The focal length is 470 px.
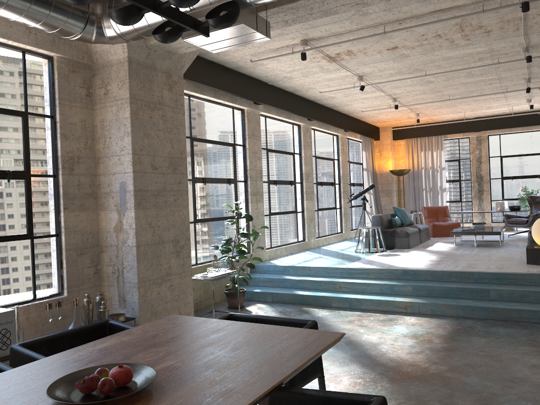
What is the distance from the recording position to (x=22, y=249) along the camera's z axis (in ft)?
15.1

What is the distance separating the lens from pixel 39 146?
4.80 meters

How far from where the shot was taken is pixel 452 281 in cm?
643

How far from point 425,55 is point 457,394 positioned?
5267mm

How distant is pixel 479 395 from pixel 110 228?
395cm

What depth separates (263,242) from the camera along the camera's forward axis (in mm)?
8507

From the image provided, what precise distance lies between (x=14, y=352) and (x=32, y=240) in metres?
2.19

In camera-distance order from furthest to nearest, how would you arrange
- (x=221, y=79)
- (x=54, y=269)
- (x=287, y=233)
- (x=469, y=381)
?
1. (x=287, y=233)
2. (x=221, y=79)
3. (x=54, y=269)
4. (x=469, y=381)

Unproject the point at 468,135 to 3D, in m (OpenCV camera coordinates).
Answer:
(5.76, -1.96, 13.60)

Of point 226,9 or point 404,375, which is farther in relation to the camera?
point 404,375

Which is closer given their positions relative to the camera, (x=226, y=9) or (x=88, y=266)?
(x=226, y=9)

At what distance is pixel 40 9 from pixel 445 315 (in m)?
5.47

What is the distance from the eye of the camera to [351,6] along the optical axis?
4397 millimetres

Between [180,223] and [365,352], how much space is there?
2592 millimetres

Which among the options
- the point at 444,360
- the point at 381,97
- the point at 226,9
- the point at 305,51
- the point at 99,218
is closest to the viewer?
the point at 226,9

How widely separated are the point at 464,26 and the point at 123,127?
4.43m

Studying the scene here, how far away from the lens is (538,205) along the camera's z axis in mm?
10723

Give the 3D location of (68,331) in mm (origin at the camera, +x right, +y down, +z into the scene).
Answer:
(-1319, 847, 3058)

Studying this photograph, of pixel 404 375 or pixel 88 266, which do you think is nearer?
pixel 404 375

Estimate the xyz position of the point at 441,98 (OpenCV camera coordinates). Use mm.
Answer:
(3842, -2331, 10467)

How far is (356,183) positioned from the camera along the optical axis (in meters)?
13.2

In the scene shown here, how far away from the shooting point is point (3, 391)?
6.61 ft

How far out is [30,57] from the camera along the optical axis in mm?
4749
